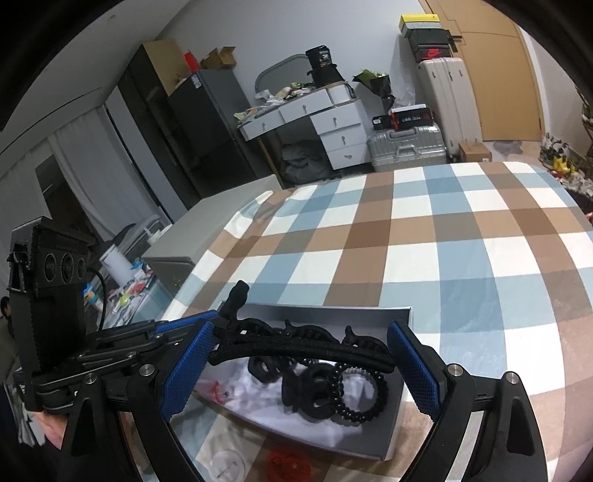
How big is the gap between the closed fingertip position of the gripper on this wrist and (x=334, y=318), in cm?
4.9

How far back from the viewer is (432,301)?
0.20 metres

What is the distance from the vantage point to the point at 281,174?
2009 mm

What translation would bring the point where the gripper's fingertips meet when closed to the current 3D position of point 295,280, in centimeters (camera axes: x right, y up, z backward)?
(-1.1, 0.6, -17.8)

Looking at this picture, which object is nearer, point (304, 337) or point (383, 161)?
point (304, 337)

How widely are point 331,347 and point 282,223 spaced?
0.38m

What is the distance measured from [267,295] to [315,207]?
228 mm

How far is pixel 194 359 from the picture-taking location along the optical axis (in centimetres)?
8.3

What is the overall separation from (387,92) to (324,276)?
1746 millimetres

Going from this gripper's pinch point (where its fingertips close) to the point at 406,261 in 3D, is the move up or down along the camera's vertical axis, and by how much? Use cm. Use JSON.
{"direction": "up", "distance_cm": 3.2}

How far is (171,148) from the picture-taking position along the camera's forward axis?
2.07 meters

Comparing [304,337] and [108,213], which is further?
[108,213]

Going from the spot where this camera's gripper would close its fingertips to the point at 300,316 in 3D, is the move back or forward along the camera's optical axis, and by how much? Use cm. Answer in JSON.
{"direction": "forward", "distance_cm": 5.6}

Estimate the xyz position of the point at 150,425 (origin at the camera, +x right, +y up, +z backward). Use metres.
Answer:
(-0.043, -0.048, -0.041)

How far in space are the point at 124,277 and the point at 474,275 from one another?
1339 mm

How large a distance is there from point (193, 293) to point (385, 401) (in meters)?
0.37

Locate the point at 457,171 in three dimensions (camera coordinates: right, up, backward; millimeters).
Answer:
(301, 167, -348)

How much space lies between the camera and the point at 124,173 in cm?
235.6

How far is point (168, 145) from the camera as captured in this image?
204.9 cm

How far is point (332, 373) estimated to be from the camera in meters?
0.15

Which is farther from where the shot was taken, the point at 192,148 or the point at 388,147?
the point at 192,148

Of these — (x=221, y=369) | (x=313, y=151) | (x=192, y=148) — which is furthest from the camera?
(x=192, y=148)

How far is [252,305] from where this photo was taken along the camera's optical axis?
20.3 cm

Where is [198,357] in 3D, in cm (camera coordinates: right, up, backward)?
(-4.6, -4.4, -8.7)

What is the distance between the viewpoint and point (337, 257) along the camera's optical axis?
308 millimetres

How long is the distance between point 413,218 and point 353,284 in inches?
5.60

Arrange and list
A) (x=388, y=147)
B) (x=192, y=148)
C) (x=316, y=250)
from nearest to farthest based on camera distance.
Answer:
(x=316, y=250), (x=388, y=147), (x=192, y=148)
